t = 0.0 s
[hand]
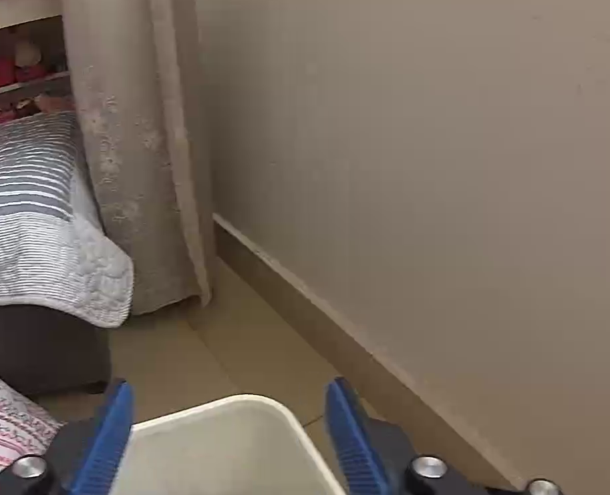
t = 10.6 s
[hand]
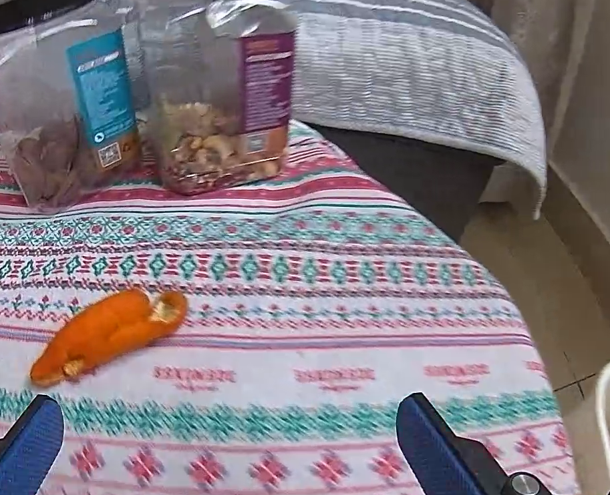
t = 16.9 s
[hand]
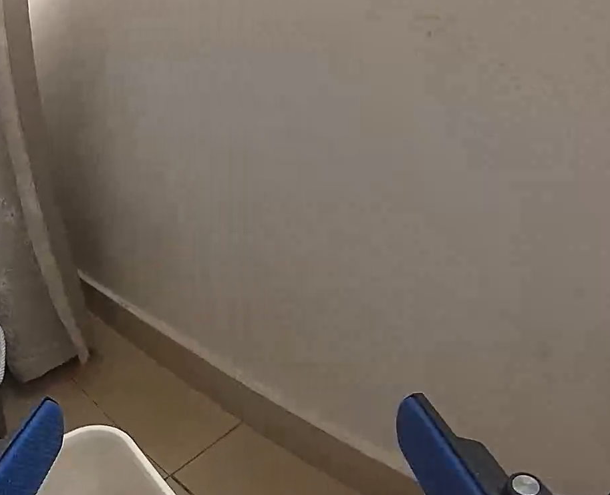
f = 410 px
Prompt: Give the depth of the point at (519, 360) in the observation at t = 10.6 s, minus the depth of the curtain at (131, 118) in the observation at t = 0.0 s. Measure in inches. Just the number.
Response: -13.7

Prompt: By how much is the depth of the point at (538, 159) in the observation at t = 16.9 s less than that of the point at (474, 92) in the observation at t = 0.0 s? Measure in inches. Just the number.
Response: 3.6

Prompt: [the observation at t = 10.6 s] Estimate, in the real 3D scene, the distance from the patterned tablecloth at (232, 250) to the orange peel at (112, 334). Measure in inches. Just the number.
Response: 3.4

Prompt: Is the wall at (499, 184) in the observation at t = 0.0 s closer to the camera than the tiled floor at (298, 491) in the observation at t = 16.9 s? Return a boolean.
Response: true

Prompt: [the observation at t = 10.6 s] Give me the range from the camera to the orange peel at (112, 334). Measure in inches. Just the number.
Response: 7.4

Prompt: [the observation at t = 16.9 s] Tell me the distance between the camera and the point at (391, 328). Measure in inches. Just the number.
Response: 17.4

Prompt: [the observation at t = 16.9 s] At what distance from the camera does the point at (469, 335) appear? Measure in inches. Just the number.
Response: 15.1

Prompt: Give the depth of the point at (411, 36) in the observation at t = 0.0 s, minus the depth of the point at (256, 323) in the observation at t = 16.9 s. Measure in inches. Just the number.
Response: -6.0

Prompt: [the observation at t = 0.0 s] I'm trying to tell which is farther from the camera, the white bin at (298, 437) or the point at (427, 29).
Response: point at (427, 29)

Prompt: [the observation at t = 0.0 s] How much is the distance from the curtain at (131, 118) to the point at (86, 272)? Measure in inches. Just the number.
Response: 10.3

